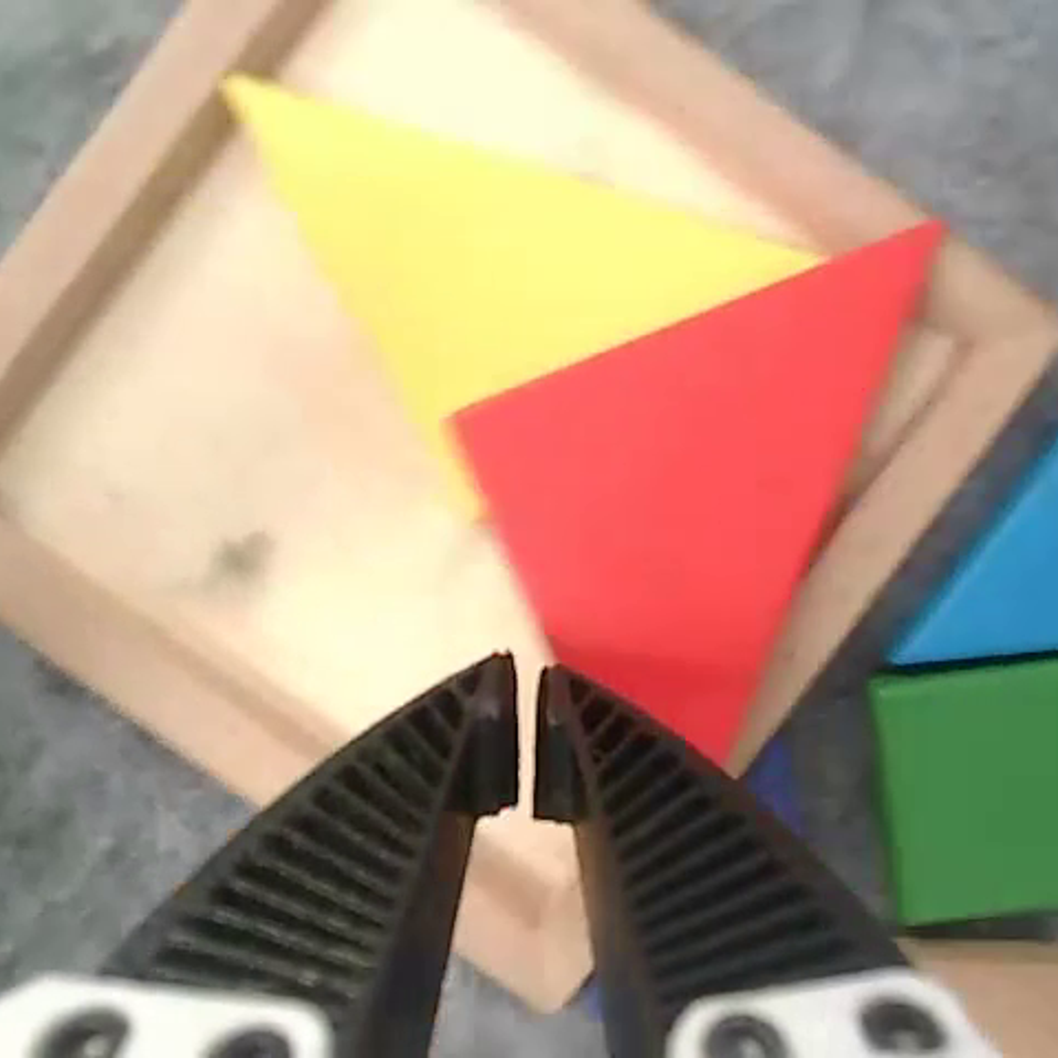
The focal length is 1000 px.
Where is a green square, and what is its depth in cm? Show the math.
Pixel: (1012, 765)
Opposite edges: (999, 666), (1026, 911)
Apparent span = √((1026 - 999)² + (911 - 666)²) = 246 px
Physical span ≈ 3.5 cm
Distance = focal length · physical span / apparent span = 1000 · 3.5 / 246 = 14.2 cm
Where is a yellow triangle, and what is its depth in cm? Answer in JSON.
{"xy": [488, 270], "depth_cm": 14.6}
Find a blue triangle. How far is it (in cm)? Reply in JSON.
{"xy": [1043, 585], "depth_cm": 14.1}
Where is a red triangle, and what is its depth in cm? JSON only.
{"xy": [660, 479], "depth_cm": 13.5}
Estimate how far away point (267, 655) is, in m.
0.150
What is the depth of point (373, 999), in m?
0.078
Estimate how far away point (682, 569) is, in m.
0.136
